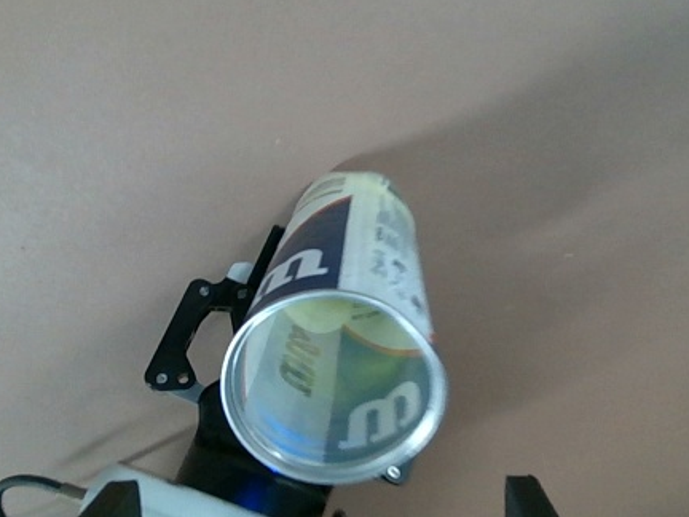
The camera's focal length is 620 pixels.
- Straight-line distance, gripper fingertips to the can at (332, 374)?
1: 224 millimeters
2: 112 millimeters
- 2: 112 millimeters
